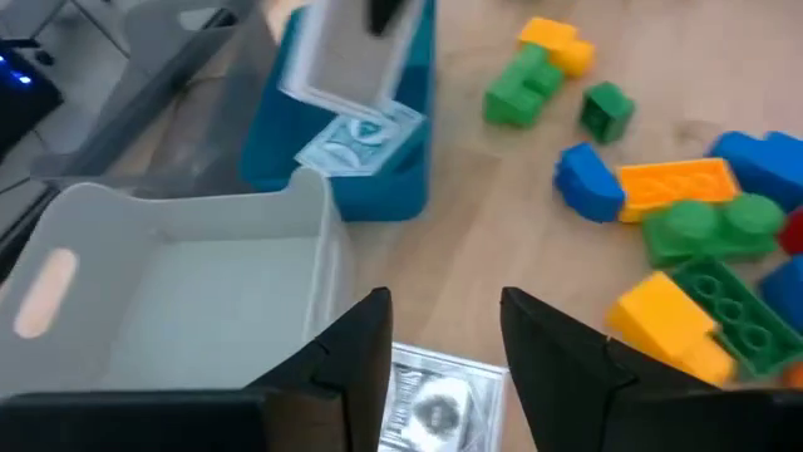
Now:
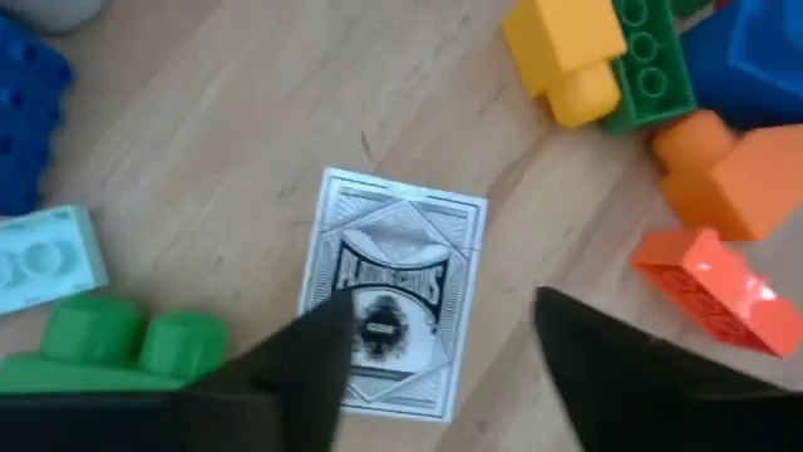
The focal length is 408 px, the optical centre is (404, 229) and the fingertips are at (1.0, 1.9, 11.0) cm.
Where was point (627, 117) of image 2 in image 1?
[748, 373]
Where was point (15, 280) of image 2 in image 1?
out of view
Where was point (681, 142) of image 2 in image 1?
out of view
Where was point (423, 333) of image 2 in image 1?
out of view
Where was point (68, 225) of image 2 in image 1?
out of view
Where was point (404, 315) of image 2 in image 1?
out of view
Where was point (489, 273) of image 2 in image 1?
out of view
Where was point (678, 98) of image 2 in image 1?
[787, 343]
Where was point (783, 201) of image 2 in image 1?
out of view
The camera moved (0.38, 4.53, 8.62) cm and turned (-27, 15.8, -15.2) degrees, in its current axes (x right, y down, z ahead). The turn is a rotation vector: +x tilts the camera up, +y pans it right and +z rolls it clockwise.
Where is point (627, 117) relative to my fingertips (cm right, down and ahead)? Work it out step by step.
In image 1: (748, 373)
Lens distortion: small
With the camera's turn undone = (748, 373) rotated by (27, -15.8, 15.2) degrees = (557, 223)
Shift in y = 223 - 117 = 106 px
Pixels from centre = 223 - 229 = -6 px
Depth = (focal length * move down - pixels from centre * move ahead) / shift = (408 * 4.53 - (-6) * 8.62) / 106 = (1848.24 - (-51.72)) / 106 = 1899.96 / 106 = 17.9 cm
Right of the camera = (x - centre x) * depth / focal length = (627 - 404) * 17.9 / 408 = 9.8 cm
Down from the camera = (y - centre y) * depth / focal length = (117 - 229) * 17.9 / 408 = -4.9 cm
Offset = (right, down, depth) - fingertips = (9.8, -4.9, 17.9) - (1.0, 1.9, 11.0) = (8.8, -6.8, 6.9) cm
Between the fingers? no
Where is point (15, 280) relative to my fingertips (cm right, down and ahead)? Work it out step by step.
In image 1: out of view, so can't triangulate
Depth by eye ~ 14.5 cm
Right of the camera ~ -14.0 cm
Down from the camera ~ 1.8 cm
Offset = (right, down, depth) - fingertips = (-14.0, 1.8, 14.5) - (1.0, 1.9, 11.0) = (-15.0, -0.1, 3.5) cm
Between the fingers? no
